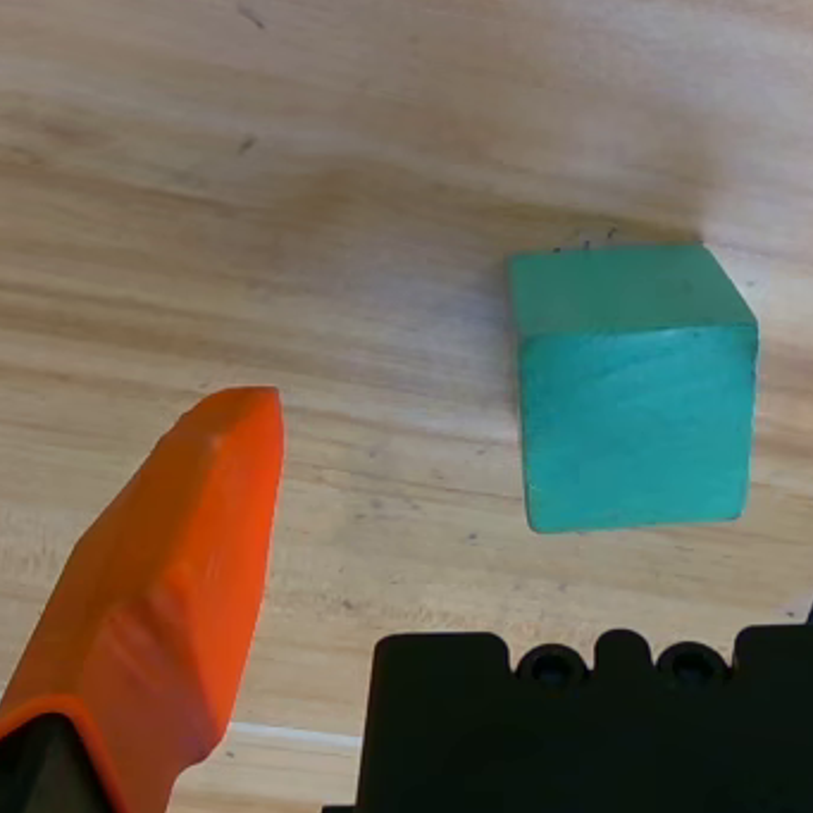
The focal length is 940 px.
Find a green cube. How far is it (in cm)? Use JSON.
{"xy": [637, 337], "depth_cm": 15.6}
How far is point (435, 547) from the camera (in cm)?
22.3
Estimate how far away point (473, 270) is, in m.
0.192
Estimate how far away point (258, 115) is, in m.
0.177
